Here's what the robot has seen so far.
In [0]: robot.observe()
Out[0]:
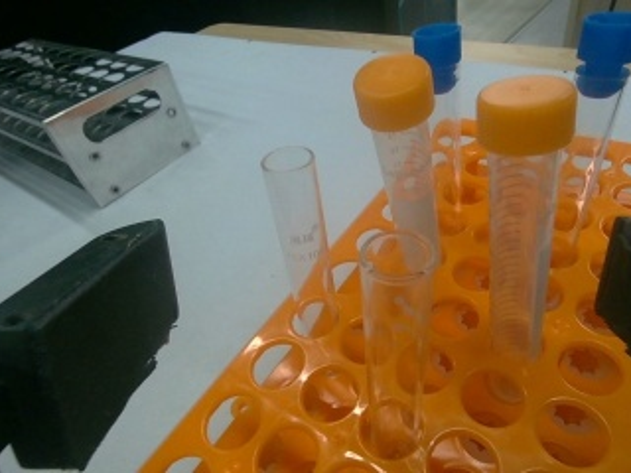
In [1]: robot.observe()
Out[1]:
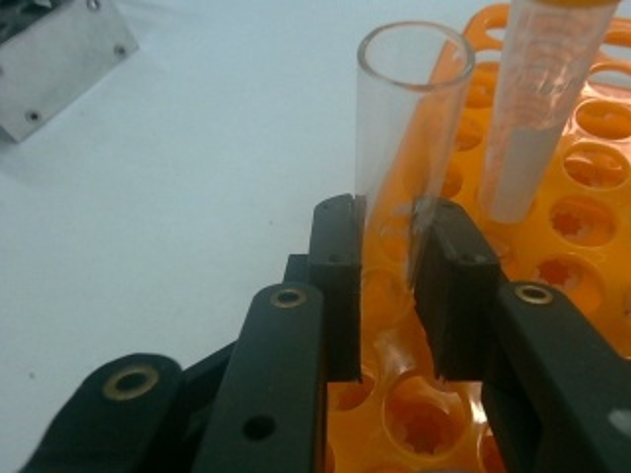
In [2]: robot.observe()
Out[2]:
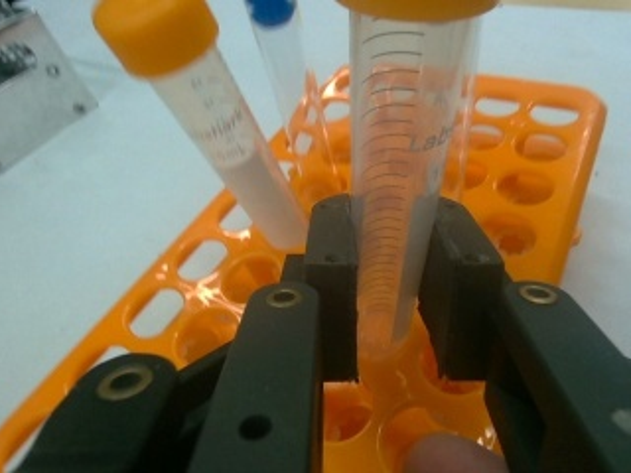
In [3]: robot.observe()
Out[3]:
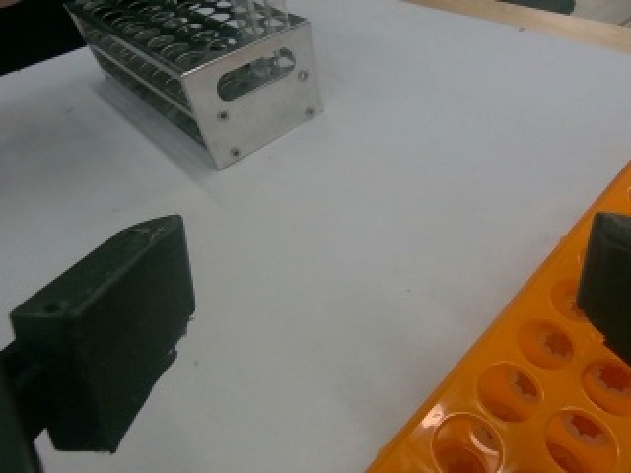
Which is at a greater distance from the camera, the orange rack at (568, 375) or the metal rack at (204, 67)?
metal rack
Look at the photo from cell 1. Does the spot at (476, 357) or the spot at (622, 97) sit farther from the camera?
spot at (622, 97)
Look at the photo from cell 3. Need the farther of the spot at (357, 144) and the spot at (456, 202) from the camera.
spot at (357, 144)
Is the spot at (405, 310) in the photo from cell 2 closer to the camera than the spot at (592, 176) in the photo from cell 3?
yes
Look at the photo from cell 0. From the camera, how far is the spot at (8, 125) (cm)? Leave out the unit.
37.1
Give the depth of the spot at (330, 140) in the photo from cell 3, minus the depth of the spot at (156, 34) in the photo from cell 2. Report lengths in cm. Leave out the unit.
24.3
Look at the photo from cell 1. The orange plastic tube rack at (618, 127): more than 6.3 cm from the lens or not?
yes
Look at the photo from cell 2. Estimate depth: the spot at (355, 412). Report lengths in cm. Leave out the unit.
9.7
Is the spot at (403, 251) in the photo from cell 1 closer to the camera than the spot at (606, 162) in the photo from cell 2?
yes
